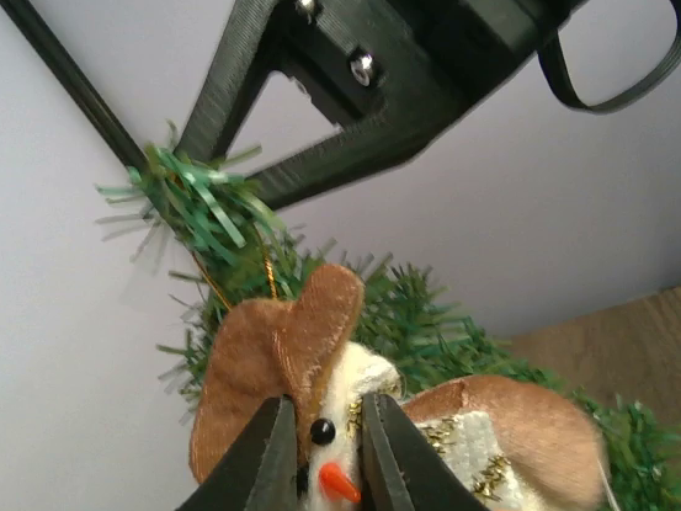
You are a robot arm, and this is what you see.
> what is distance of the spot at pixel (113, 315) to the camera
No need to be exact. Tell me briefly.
Measured from the camera, the spot at pixel (113, 315) is 69 centimeters away.
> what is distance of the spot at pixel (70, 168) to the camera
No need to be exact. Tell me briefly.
Measured from the camera, the spot at pixel (70, 168) is 72 centimeters away.
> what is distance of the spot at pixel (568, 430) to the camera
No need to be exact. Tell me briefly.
Measured from the camera, the spot at pixel (568, 430) is 11 centimeters away.
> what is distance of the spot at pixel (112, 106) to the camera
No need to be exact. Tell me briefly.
Measured from the camera, the spot at pixel (112, 106) is 80 centimeters away.
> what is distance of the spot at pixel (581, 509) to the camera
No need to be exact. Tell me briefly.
Measured from the camera, the spot at pixel (581, 509) is 10 centimeters away.
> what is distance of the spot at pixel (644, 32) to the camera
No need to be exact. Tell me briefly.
Measured from the camera, the spot at pixel (644, 32) is 57 centimeters away.
